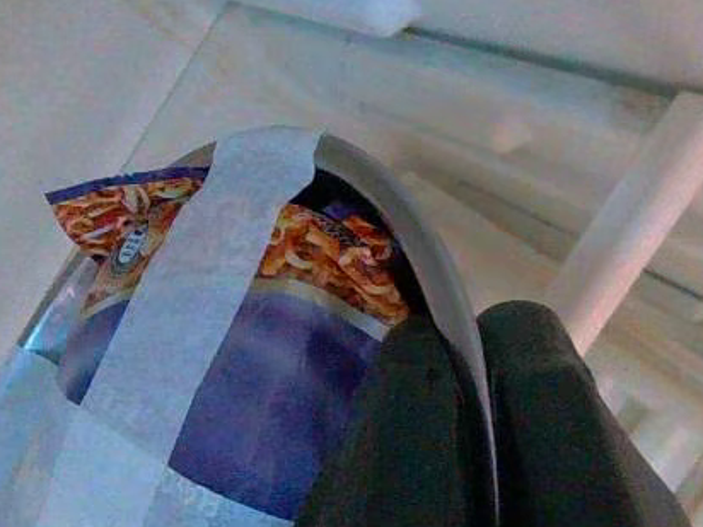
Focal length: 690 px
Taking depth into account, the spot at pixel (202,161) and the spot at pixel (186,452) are 6 cm apart.
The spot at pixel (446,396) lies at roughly 7 cm from the camera.
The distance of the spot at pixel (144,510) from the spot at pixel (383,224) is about 6 cm.
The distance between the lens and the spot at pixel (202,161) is 15 cm.
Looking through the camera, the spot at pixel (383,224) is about 11 cm away.
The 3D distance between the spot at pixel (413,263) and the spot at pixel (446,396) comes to 4 cm.
